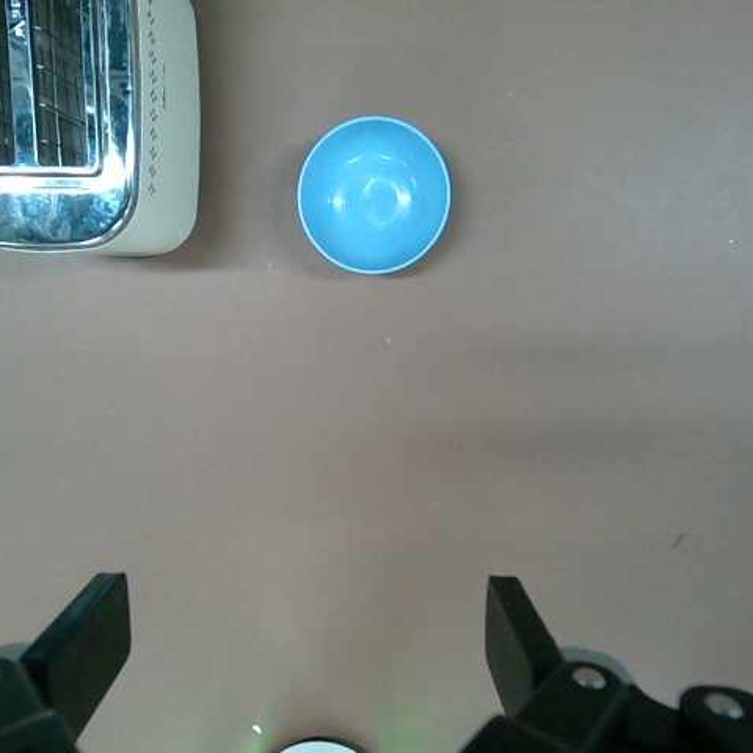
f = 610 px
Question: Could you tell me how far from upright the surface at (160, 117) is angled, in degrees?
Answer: approximately 1 degree

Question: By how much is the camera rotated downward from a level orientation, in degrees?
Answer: approximately 82 degrees

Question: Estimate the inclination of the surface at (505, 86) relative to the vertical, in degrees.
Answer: approximately 90 degrees

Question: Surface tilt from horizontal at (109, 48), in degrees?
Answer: approximately 2 degrees

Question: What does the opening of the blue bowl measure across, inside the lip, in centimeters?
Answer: approximately 12.4cm

